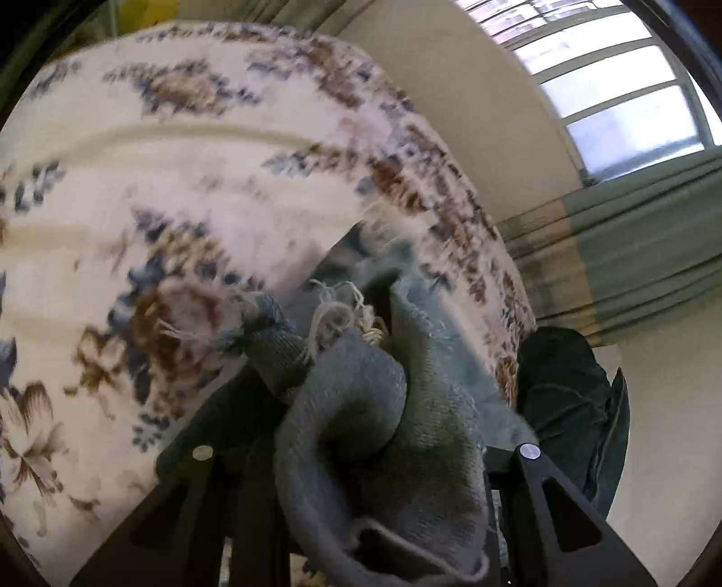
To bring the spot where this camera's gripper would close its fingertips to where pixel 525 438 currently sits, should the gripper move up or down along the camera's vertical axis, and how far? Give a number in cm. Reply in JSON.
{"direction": "down", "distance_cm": 9.7}

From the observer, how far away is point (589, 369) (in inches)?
23.06

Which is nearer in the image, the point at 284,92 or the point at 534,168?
the point at 284,92

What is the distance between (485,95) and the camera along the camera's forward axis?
0.838 m

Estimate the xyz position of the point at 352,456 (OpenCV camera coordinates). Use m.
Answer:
(-0.003, 0.046, 0.076)

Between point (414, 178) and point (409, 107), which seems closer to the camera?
point (414, 178)

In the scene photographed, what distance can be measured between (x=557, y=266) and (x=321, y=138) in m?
1.217

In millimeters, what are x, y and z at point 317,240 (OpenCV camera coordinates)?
(-59, -83, 342)

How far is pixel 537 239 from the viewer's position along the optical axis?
1.053 m

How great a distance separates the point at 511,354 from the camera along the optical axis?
73.2 centimetres

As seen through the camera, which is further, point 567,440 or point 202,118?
point 567,440

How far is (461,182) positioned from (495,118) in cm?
45.2

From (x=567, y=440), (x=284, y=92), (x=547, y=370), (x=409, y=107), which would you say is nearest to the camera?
(x=284, y=92)

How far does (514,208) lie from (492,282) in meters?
0.611

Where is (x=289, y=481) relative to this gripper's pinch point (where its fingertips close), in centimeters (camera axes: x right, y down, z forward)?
(-1.8, 0.8, -7.4)

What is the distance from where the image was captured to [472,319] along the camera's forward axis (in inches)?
23.43

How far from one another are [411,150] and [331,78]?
0.285 meters

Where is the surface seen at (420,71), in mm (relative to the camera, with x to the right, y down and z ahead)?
(254, -1045, 882)

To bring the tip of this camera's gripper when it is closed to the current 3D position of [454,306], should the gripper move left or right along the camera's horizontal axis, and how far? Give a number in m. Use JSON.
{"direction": "right", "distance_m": 0.187}

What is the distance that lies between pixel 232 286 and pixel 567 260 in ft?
4.497

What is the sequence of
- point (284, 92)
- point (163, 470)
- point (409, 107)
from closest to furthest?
point (163, 470) < point (284, 92) < point (409, 107)

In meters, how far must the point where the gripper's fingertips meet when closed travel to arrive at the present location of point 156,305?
0.192

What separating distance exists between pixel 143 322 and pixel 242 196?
0.179 metres

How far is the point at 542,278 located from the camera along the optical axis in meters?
1.171

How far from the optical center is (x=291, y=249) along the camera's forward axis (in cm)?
31.1

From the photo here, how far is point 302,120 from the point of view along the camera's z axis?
38.6 cm

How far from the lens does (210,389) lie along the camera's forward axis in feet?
0.688
